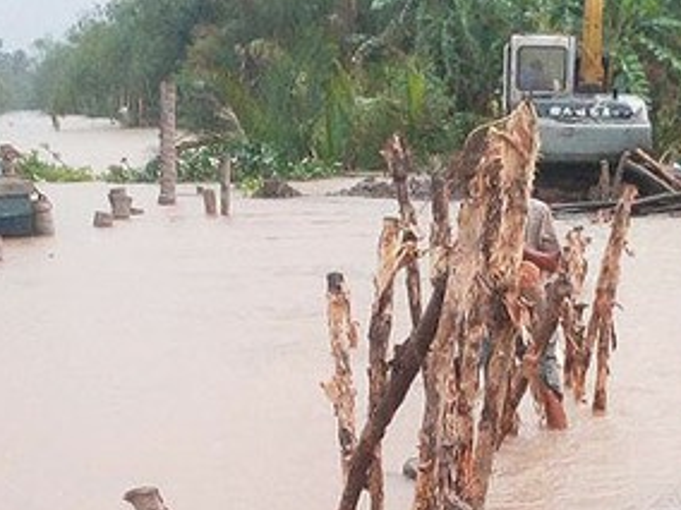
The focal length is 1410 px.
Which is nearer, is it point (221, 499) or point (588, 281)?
point (221, 499)

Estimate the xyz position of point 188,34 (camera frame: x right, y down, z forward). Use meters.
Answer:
(-4.82, -7.02, 45.31)

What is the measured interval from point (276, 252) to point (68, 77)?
5237 cm

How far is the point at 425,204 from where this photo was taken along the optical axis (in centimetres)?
2136

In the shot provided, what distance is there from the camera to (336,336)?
4.99 meters

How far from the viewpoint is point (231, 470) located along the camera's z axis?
22.0 feet

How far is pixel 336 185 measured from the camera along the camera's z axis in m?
25.7

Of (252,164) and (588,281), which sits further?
(252,164)

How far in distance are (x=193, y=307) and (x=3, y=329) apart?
5.53 feet

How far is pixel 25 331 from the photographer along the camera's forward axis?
11046 millimetres

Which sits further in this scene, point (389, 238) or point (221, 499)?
point (221, 499)

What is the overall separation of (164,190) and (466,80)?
6.07m

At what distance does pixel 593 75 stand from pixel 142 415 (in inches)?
518

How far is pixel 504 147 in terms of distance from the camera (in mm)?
3483

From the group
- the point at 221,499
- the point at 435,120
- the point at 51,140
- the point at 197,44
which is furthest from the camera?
the point at 51,140

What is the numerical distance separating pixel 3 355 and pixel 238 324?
194 centimetres

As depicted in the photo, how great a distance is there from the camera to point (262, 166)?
27556 mm

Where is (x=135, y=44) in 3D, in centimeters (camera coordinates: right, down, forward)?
(-689, -712, 4817)

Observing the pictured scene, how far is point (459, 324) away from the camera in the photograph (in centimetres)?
349

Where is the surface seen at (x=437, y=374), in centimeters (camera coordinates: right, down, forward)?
(24, 30, 347)

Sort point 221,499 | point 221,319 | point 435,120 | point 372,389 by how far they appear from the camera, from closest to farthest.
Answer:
1. point 372,389
2. point 221,499
3. point 221,319
4. point 435,120

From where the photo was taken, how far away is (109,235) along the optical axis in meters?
18.4

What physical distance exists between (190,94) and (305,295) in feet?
92.7
